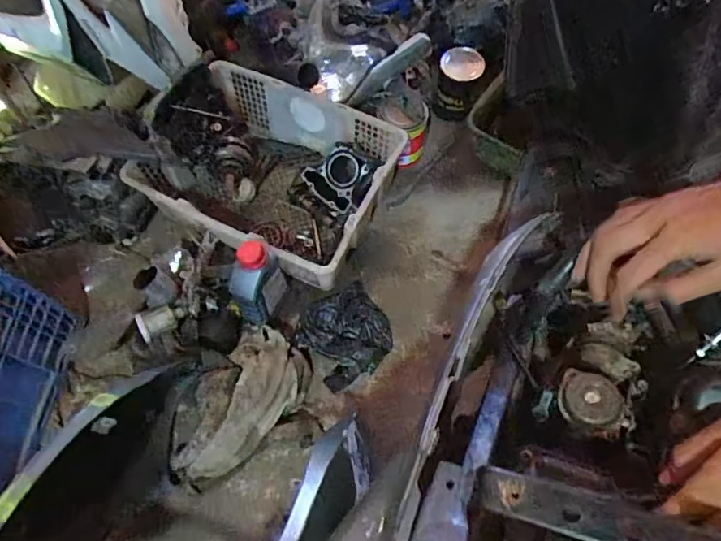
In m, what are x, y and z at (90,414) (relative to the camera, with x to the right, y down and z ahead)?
(-0.352, 0.188, 0.658)

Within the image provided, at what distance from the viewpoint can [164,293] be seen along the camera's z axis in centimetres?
91.9

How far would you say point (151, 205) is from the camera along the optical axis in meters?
1.05

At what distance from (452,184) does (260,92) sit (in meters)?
0.49

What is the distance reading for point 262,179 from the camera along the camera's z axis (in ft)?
3.79

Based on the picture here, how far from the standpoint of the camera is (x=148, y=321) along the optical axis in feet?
3.04

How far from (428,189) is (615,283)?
77.2cm

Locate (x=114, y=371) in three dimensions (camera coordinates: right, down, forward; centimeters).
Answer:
(-47.3, 19.4, 97.0)

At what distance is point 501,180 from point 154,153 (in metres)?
0.74

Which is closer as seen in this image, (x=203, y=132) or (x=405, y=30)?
(x=203, y=132)

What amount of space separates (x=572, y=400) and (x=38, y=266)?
0.94m

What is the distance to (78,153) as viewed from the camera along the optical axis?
0.94m

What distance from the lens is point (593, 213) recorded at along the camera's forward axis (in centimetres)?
90.8

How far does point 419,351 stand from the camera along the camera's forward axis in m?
0.99

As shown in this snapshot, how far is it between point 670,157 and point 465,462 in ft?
2.22

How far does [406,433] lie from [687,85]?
720mm

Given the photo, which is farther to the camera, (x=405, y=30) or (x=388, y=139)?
(x=405, y=30)

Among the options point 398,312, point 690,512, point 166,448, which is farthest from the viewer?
point 398,312

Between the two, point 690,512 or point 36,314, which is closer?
point 690,512

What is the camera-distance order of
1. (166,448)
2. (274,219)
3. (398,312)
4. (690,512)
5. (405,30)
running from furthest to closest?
(405,30) → (274,219) → (398,312) → (166,448) → (690,512)

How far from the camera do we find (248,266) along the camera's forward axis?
2.797ft

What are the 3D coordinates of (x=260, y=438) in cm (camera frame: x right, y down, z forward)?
(-17.6, 29.4, 88.5)

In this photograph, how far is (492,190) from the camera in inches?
44.49
